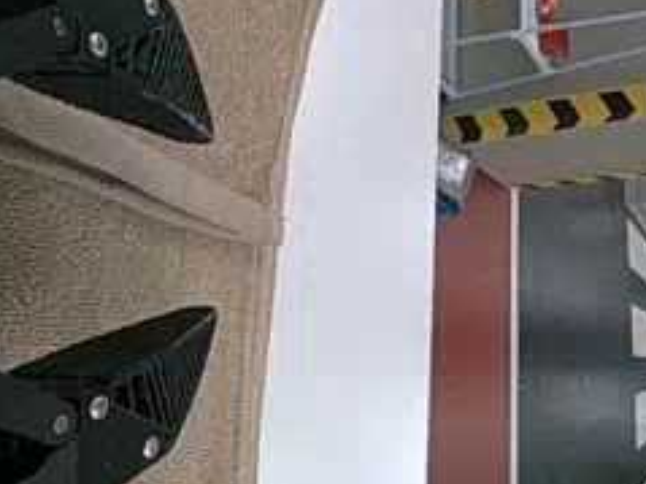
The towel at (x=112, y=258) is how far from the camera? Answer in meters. 0.225 m
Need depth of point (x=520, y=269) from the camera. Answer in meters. 3.113 m
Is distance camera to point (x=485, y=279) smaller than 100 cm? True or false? False
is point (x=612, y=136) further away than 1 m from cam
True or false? True
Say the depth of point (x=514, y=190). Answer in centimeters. 306.4 cm
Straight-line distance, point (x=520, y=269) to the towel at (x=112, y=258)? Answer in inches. 122.7 in
